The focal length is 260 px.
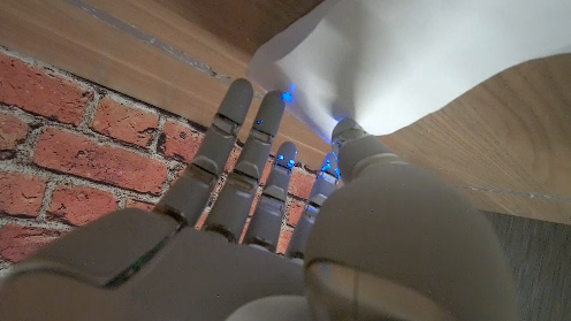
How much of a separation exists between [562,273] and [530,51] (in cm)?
167.6

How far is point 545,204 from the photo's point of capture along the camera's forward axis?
1.156ft

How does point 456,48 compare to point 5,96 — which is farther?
point 5,96

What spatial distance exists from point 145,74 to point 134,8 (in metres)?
0.133

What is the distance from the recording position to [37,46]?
0.296 metres

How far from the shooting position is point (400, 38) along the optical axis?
0.114 m

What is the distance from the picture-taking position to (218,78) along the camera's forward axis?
0.784ft

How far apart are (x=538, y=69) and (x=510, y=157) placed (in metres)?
0.139

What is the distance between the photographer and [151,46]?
0.696 feet

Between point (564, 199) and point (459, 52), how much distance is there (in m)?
0.325

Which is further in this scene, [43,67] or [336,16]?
[43,67]

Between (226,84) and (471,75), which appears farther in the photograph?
(226,84)

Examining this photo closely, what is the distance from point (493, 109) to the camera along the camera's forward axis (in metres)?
0.165

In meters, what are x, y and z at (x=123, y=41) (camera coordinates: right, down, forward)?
(-0.135, -0.090, 0.218)

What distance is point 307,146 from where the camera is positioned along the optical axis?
1.367ft

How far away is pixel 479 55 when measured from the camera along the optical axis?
0.390 ft

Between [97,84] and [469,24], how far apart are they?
0.466 metres

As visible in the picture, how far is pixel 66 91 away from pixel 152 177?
0.537 ft

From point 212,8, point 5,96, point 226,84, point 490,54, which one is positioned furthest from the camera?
point 5,96

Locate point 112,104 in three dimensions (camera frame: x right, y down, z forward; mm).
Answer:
(-275, -81, 408)

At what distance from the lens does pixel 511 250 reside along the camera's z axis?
136.0cm

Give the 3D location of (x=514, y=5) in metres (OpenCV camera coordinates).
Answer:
(0.078, -0.048, 0.094)

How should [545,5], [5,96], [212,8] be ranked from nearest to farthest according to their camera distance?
[545,5]
[212,8]
[5,96]
